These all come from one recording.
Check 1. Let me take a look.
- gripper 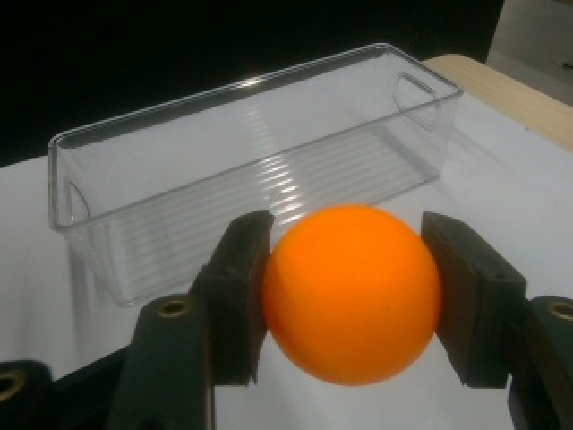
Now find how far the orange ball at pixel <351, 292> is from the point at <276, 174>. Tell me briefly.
Around 0.174 m.
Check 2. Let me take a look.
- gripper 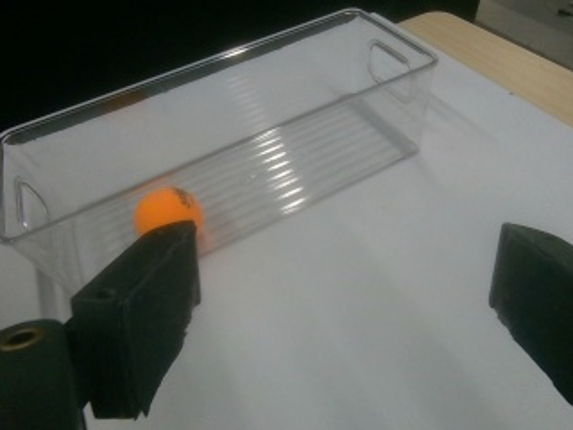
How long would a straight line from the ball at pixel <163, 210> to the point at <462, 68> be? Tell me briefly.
About 0.294 m.
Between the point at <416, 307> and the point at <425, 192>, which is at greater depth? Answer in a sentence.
That's the point at <425, 192>.
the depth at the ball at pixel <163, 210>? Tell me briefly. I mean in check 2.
Looks like 0.217 m.
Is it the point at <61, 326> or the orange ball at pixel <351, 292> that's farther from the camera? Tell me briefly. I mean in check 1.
The point at <61, 326>.
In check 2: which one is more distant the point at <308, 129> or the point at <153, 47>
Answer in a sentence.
The point at <153, 47> is the more distant one.
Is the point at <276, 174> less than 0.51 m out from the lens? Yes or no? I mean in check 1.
Yes
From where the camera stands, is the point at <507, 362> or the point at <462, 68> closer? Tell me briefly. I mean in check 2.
The point at <507, 362>.
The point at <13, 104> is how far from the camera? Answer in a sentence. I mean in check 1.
I'd say 0.850 m.
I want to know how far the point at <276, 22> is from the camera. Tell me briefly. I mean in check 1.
0.960 m, roughly.
